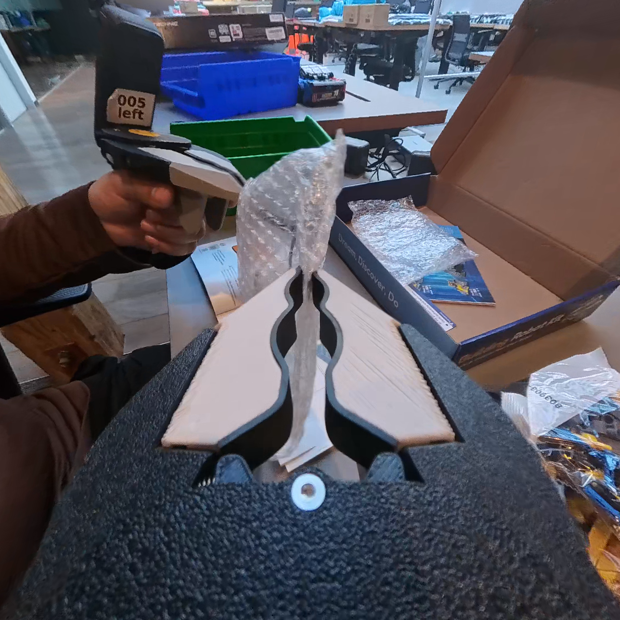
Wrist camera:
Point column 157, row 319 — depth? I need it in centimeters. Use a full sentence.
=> The depth of point column 157, row 319 is 127.2 centimeters.
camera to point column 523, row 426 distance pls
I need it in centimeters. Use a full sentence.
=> Point column 523, row 426 lies at roughly 22.0 centimeters from the camera.
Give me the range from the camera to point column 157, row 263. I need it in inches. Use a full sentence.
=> From the lens, point column 157, row 263 is about 12.2 inches away.
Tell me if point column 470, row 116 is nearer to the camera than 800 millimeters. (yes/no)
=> yes
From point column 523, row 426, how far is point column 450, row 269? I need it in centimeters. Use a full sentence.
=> The straight-line distance between point column 523, row 426 and point column 450, row 269 is 25.0 centimeters.
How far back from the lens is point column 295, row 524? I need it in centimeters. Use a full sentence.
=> Point column 295, row 524 appears at a camera distance of 4.9 centimeters.
